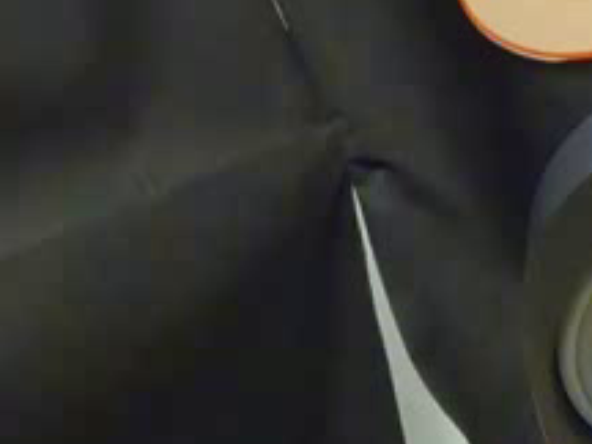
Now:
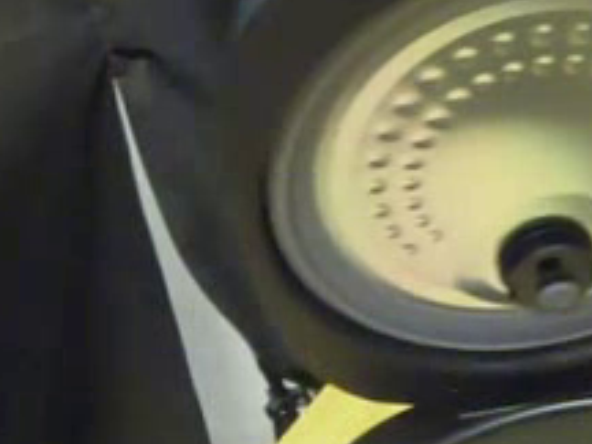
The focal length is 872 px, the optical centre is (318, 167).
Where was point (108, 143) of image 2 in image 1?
[345, 247]
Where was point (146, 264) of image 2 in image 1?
[374, 359]
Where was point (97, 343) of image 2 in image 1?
[327, 436]
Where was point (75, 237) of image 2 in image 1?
[315, 334]
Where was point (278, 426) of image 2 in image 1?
out of view
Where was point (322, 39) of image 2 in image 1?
out of view
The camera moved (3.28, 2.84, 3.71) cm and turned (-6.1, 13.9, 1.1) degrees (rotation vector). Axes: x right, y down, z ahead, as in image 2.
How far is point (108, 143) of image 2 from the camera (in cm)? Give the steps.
In image 1: (345, 247)
Lens distortion: too large to triangulate
Depth ≈ 106.3 cm
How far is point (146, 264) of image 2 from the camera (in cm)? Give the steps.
In image 1: (374, 359)
Lens distortion: too large to triangulate
Depth ≈ 114.1 cm
